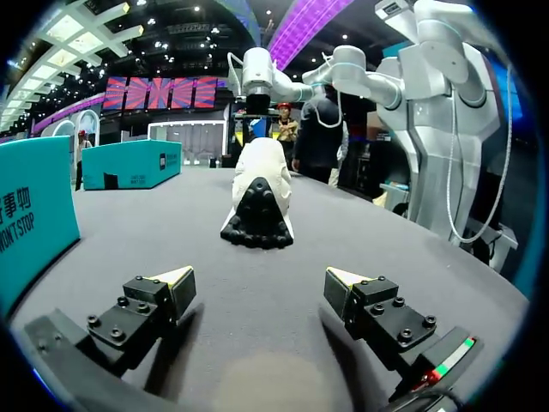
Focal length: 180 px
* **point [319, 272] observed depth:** 16.5 cm
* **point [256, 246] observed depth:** 20.8 cm
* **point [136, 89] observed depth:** 384.6 cm
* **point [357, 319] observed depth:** 6.5 cm
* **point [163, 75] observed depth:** 416.5 cm
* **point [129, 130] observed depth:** 431.7 cm
